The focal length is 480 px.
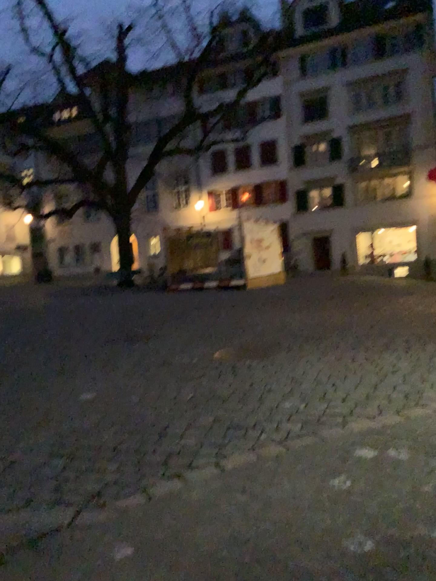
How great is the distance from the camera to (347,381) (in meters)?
3.92

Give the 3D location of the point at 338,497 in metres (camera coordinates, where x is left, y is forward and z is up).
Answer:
(-0.53, 2.11, -0.93)

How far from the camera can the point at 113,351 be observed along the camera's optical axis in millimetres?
4984

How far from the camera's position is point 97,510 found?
223 centimetres

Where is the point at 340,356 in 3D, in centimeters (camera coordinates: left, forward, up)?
(-117, 455, -68)

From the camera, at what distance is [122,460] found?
2775 millimetres

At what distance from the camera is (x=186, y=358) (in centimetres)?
469

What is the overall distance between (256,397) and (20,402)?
188 centimetres

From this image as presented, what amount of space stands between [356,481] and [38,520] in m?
1.49

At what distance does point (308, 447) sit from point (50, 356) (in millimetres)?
3128

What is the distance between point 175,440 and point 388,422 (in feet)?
4.30

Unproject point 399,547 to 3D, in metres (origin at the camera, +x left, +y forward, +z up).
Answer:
(-0.65, 1.72, -0.93)

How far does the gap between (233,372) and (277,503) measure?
2.24 metres

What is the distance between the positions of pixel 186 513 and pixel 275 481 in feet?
1.56

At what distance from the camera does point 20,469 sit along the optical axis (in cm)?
276

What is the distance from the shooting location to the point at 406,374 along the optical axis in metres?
3.80

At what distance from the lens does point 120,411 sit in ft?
11.7

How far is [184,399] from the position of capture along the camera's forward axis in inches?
146
